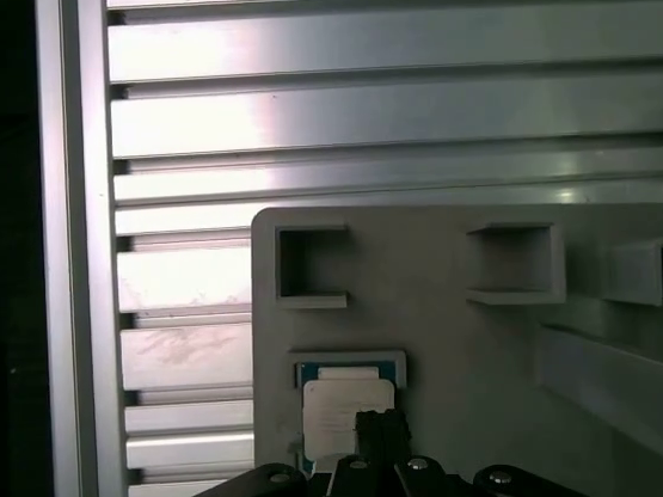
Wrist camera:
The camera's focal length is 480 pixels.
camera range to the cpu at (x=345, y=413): 221 mm
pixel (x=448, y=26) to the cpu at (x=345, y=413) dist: 203 mm
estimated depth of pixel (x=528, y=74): 245 mm
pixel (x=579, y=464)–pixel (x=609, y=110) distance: 184 mm
